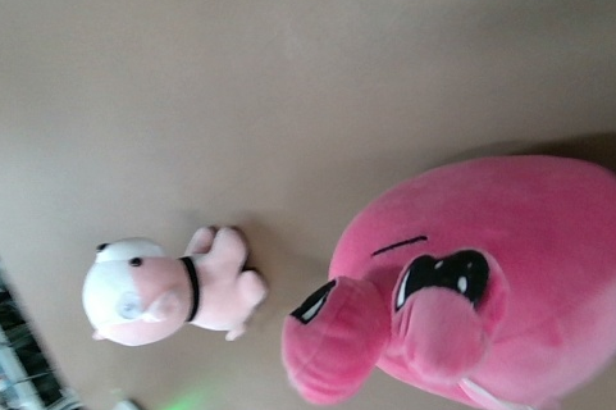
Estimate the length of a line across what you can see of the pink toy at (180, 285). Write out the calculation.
True size ≈ 18.5 cm
Edge pixels: (84, 292), (261, 280)
Size in pixels = √((261 - 84)² + (292 - 280)²) = 177 px
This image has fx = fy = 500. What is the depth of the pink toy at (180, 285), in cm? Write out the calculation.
Distance from the camera = focal length · true size / size in pixels = 500 · 18.5 / 177 = 52.3 cm
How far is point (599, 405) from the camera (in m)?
0.361
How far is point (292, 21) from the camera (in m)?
0.390
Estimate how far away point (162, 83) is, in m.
0.543
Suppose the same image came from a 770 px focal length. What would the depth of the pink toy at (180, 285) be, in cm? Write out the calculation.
Distance from the camera = focal length · true size / size in pixels = 770 · 18.5 / 177 = 80.5 cm
